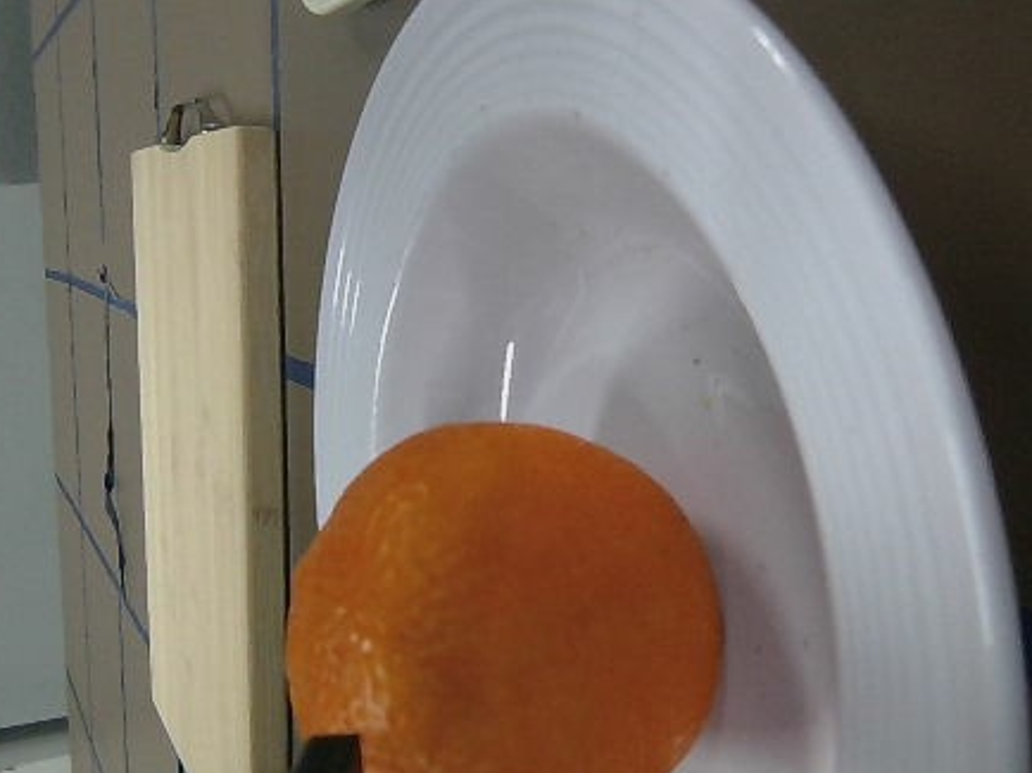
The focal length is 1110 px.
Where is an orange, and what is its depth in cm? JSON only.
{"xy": [517, 640], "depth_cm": 15.7}
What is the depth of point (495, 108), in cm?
20.3
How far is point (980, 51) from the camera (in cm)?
14.4
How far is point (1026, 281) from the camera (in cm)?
14.0
